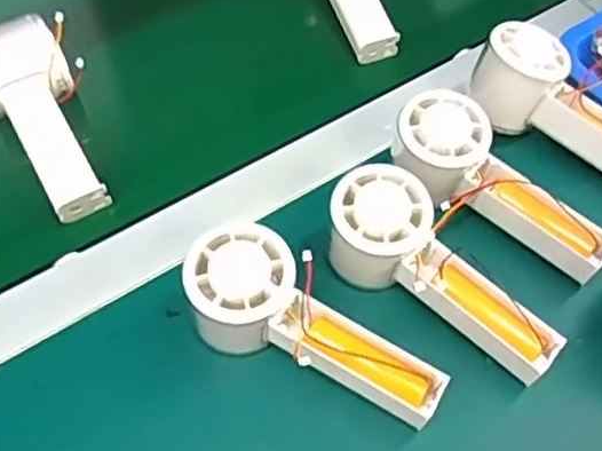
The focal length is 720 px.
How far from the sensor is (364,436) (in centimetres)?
41.9

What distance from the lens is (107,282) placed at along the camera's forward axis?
0.426m

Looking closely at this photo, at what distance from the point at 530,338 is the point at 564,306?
0.060 m

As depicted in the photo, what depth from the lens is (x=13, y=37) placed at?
491 mm

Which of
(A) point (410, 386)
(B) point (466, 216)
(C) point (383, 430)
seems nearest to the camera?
(A) point (410, 386)

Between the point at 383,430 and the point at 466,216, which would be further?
the point at 466,216

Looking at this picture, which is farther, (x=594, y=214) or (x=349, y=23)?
(x=349, y=23)

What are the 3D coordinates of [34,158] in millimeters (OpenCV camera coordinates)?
(-171, -44, 479)

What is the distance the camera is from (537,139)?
48.6 centimetres

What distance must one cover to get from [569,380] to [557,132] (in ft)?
0.557

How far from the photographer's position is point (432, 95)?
0.443 meters

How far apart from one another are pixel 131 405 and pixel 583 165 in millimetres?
326

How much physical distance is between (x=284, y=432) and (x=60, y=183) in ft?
0.691

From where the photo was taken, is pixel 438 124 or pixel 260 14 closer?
pixel 438 124

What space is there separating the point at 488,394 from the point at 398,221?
110 mm

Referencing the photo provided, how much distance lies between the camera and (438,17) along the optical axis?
3.148 ft

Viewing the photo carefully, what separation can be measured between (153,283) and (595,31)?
0.358 meters

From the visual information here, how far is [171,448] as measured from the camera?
0.418 metres

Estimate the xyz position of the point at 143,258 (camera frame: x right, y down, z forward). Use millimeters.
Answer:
(-92, 19, 434)

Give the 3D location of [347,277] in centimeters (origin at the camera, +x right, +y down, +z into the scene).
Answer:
(2.9, 3.2, 44.1)

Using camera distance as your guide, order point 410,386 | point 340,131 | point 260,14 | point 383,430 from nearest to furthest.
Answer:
point 410,386 → point 383,430 → point 340,131 → point 260,14

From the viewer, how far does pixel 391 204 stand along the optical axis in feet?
1.326

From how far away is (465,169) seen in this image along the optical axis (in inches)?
17.09
